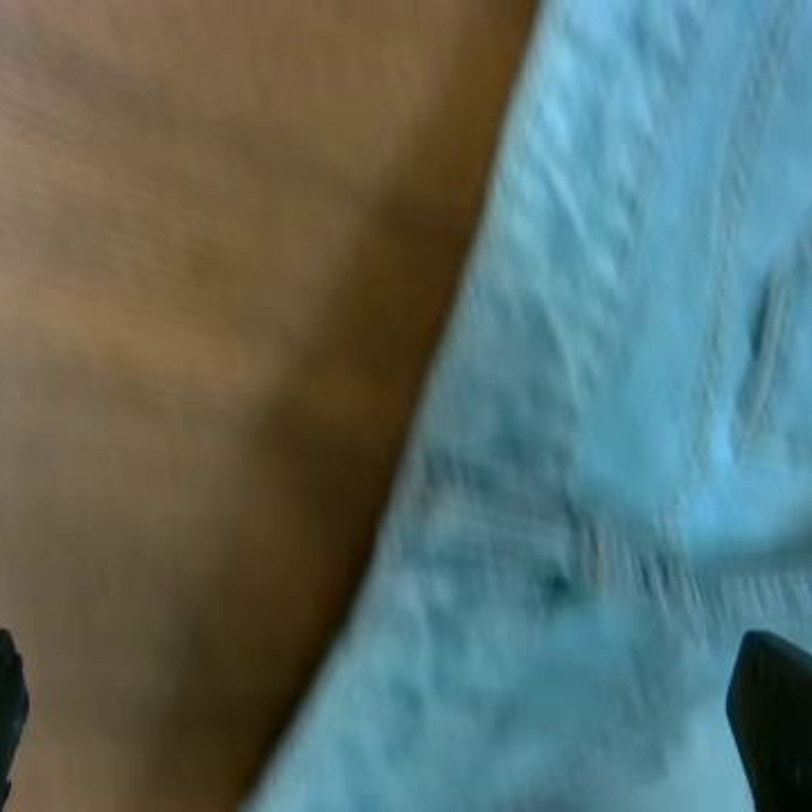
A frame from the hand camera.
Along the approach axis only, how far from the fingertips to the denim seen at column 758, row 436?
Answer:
13.0 cm
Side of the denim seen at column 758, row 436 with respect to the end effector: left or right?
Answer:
Right
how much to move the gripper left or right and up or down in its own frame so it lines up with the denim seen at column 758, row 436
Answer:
Right 11.8 cm; down 3.6 cm
